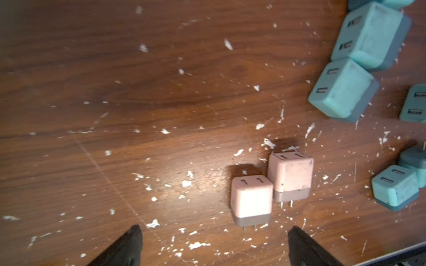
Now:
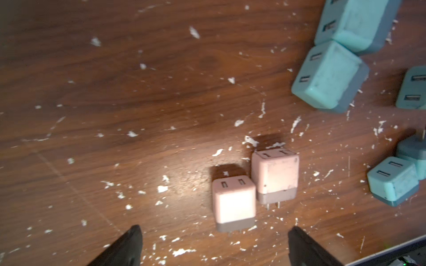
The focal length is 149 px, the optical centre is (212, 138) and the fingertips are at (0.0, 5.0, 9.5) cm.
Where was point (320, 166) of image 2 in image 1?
[329, 170]
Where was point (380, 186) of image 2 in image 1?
[384, 191]
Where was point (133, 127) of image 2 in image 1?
[167, 125]
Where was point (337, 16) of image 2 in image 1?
[354, 37]
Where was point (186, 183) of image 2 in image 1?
[208, 179]
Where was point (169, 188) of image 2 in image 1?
[193, 183]
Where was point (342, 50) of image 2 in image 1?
[357, 67]
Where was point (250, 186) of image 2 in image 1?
[268, 185]
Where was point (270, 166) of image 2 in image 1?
[288, 167]
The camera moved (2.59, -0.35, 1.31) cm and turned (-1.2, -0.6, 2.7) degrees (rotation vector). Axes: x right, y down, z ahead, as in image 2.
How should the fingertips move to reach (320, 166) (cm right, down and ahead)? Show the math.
Match in image 1: (329, 170)
Lens distortion: small, but non-square pixels can throw off triangulation
Depth ≈ 18.9 cm
Right of the camera ≈ 13.6 cm
Down from the camera ≈ 3.3 cm
From the fingertips = (right, down, depth) - fingertips = (13.6, 3.3, 18.9) - (0.0, 5.0, 9.5) = (13.6, -1.7, 9.4) cm
Between the fingers? no
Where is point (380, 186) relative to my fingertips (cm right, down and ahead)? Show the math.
Match in image 1: (384, 191)
Lens distortion: small
Without the rotation = (384, 191) rotated by (1.2, 0.6, -2.7) degrees = (389, 180)
Disparity in x = 389 - 380 = 9 px, too small to triangulate
Depth ≈ 19.8 cm
Right of the camera ≈ 22.4 cm
Down from the camera ≈ 5.9 cm
From the fingertips = (right, down, depth) - fingertips = (22.4, 5.9, 19.8) - (0.0, 5.0, 9.5) = (22.4, 0.9, 10.3) cm
Between the fingers? no
